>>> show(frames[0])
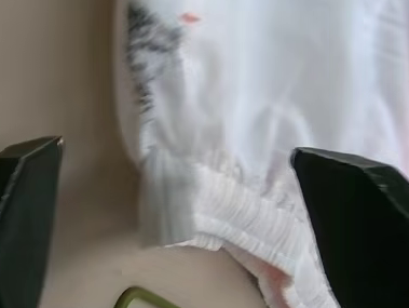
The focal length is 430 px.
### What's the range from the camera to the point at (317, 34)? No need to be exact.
Around 0.17 meters.

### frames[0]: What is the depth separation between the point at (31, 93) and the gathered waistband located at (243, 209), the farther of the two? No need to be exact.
Roughly 0.03 meters farther from the camera.

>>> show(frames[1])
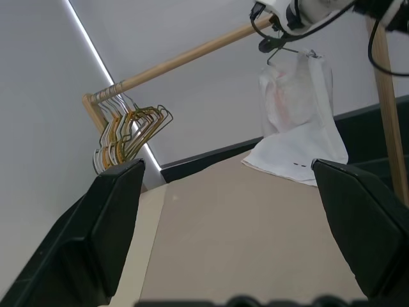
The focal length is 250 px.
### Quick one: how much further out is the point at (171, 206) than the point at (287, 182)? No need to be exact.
Something like 0.12 meters.

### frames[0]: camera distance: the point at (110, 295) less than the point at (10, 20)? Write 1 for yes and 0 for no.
0

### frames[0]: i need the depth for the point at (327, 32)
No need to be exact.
About 0.17 meters.

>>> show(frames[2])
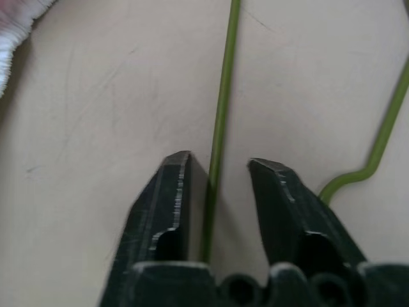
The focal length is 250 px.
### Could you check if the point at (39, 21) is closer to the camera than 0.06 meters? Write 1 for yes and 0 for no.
0

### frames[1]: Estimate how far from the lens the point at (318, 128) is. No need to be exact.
It's about 0.58 meters away.

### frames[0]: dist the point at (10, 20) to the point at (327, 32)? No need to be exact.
Somewhere around 0.12 meters.

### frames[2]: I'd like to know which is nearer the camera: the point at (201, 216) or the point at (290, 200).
It's the point at (290, 200).

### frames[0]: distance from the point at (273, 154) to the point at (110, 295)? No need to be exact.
Just about 0.07 meters.

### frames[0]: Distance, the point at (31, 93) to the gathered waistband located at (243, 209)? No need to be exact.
They're about 0.08 meters apart.

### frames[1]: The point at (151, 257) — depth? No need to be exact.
Approximately 0.49 meters.

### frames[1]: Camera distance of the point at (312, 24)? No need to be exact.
It's 0.40 meters away.

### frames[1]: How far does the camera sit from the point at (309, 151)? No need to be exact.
The camera is 0.59 meters from the point at (309, 151).

